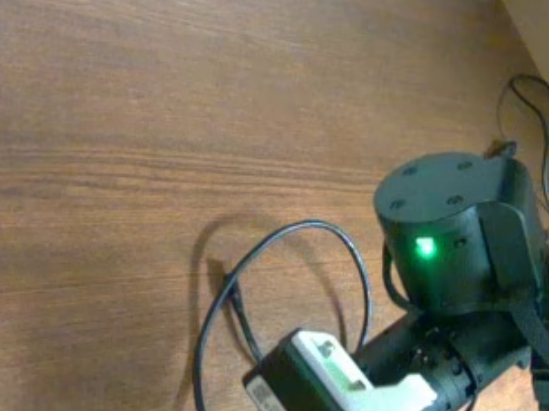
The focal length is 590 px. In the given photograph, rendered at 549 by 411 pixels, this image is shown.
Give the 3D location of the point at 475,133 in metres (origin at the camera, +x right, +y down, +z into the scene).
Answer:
(0.270, -0.097, 0.782)

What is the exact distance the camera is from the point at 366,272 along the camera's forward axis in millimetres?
540

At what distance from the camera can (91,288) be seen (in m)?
0.390

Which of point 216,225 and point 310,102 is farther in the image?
point 310,102

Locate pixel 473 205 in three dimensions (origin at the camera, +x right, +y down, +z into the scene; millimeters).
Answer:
(85, 0, 246)

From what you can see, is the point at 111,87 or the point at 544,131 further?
the point at 544,131

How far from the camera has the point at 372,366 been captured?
0.943 feet

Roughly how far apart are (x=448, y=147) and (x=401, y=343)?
1.584 feet

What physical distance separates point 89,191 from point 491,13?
2.752 ft

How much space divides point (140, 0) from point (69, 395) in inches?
13.81

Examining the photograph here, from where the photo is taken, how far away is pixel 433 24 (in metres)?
0.859

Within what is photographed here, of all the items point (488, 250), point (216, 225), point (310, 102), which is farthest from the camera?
point (310, 102)

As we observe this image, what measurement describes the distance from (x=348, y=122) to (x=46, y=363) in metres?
0.396

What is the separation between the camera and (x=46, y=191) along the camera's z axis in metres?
0.405

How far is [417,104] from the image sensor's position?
73.0cm

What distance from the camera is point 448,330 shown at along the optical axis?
0.944 ft

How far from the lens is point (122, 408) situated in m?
0.364

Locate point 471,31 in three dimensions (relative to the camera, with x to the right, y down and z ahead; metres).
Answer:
(0.312, -0.274, 0.928)

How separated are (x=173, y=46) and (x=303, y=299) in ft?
0.830

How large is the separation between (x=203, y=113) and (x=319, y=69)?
18.2cm

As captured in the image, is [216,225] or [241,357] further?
[216,225]

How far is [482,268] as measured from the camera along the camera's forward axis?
257 mm

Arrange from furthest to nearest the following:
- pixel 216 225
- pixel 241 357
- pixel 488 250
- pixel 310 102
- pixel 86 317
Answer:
pixel 310 102, pixel 216 225, pixel 241 357, pixel 86 317, pixel 488 250
